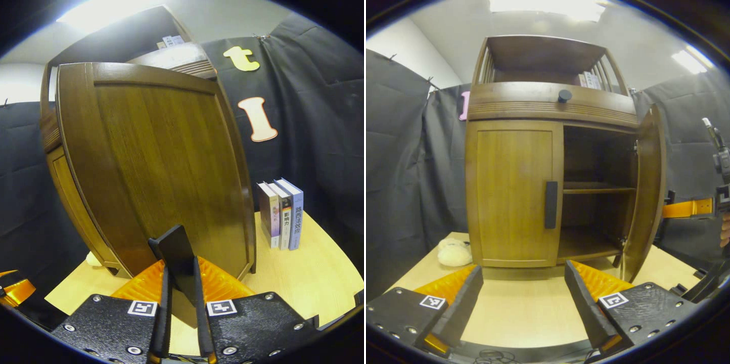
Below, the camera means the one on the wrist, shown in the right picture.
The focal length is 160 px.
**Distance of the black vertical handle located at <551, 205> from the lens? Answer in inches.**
16.5 in

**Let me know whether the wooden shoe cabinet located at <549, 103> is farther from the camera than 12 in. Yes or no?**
yes

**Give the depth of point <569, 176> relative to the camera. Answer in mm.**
765 mm

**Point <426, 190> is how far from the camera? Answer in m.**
0.941 m

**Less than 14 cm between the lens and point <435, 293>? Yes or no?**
yes

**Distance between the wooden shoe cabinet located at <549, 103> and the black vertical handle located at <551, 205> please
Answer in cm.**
31.9 cm

